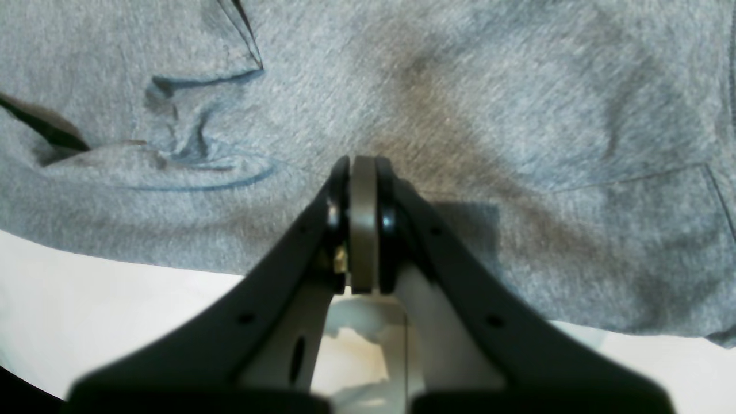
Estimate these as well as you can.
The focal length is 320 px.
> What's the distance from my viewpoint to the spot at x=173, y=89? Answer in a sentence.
The depth at the spot at x=173, y=89 is 0.176 metres.
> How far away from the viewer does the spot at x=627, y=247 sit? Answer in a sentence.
The z-distance from the camera to the spot at x=627, y=247 is 0.133 metres.
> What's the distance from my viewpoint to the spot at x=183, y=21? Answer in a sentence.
The camera is separated from the spot at x=183, y=21 by 0.168 metres.
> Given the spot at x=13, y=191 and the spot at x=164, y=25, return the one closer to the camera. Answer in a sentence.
Comparing how far the spot at x=13, y=191 and the spot at x=164, y=25 are from the camera, the nearer is the spot at x=164, y=25.
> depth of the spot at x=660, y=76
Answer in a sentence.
Along the camera's viewing axis, the spot at x=660, y=76 is 0.121 metres out.
